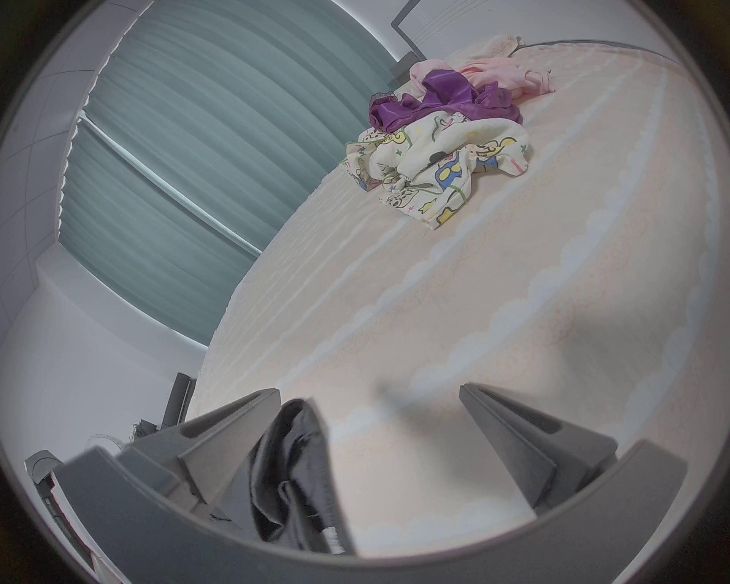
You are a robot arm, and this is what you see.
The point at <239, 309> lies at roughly 714 millimetres from the camera.
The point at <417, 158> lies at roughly 189 millimetres from the camera.
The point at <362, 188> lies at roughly 344 millimetres from the camera.
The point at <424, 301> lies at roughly 140 millimetres from the camera.
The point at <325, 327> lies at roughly 210 millimetres from the camera.
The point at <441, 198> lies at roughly 161 millimetres from the camera.
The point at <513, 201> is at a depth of 122 millimetres.
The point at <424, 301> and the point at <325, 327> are 115 millimetres apart.
